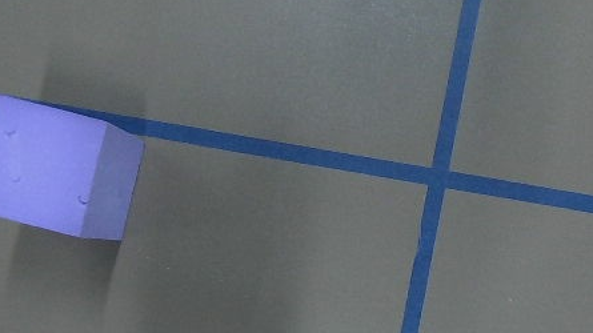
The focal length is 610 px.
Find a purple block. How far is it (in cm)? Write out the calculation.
Location: (57, 171)
Opposite edges: (42, 226), (70, 114)
Size in the image = √((70 − 42)² + (226 − 114)²) = 115 px
True size ≈ 5.8 cm
Distance = focal length × true size ÷ size in the image = 610 × 5.8 ÷ 115 = 30.8 cm
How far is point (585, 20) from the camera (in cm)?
35.2
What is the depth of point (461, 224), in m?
0.356
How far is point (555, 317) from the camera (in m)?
0.353
